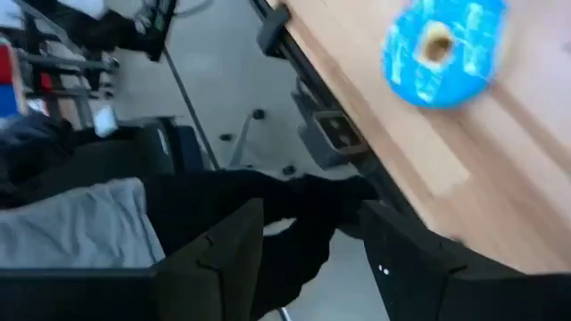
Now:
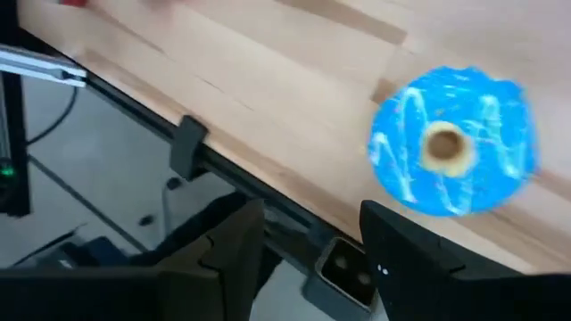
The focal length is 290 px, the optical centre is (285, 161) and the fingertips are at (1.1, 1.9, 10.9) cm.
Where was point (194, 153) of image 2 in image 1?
[275, 32]
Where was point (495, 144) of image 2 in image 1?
[466, 44]
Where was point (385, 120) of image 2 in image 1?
[401, 15]
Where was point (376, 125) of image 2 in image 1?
[394, 19]
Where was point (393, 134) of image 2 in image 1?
[401, 25]
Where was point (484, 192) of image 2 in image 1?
[447, 85]
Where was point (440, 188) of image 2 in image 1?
[418, 74]
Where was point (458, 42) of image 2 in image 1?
out of view
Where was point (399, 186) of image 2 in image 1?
[392, 69]
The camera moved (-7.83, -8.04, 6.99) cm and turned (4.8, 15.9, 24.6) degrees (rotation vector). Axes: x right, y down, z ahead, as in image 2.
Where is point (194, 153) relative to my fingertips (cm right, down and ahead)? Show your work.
Match in image 1: (275, 32)
Lens distortion: small
Without the rotation = (275, 32) rotated by (-4.8, -15.9, -24.6) degrees = (144, 85)
Disparity in y = 85 − 153 = -68 px
Pixels from centre = 85 − 161 = -76 px
Depth = (focal length × move down − pixels from centre × move ahead) / disparity = (290 × (-8.04) − (-76) × 6.99) / (-68) = (-2331.6 − (-531.24)) / (-68) = -1800.36 / (-68) = 26.5 cm
Right of the camera = (x − centre x) × depth / focal length = (194 − 285) × 26.5 / 290 = -8.3 cm
Down from the camera = (y − centre y) × depth / focal length = (153 − 161) × 26.5 / 290 = -0.7 cm
Offset = (right, down, depth) − fingertips = (-8.3, -0.7, 26.5) − (1.1, 1.9, 10.9) = (-9.4, -2.6, 15.6) cm
Between the fingers? no
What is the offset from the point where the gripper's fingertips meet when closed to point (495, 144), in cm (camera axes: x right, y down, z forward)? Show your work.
Match in image 1: (466, 44)
Lens distortion: small
Without the rotation = (466, 44) rotated by (-4.8, -15.9, -24.6) degrees = (317, 40)
Disparity in x = 317 − 495 = -178 px
Pixels from centre = 317 − 285 = 32 px
Depth = (focal length × move right − pixels from centre × move ahead) / disparity = (290 × (-7.83) − 32 × 6.99) / (-178) = (-2270.7 − 223.68) / (-178) = -2494.38 / (-178) = 14.0 cm
Right of the camera ≈ 10.3 cm
Down from the camera ≈ -0.9 cm
Offset = (right, down, depth) − fingertips = (10.3, -0.9, 14.0) − (1.1, 1.9, 10.9) = (9.2, -2.8, 3.1) cm
Between the fingers? no
